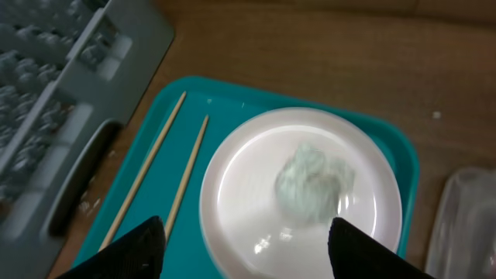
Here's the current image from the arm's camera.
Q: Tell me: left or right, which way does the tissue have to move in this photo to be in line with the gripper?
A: left
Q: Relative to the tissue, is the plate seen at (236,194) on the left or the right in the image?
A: left
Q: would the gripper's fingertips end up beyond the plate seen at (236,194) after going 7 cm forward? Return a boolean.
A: false
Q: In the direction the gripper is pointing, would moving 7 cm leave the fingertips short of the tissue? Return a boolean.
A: true
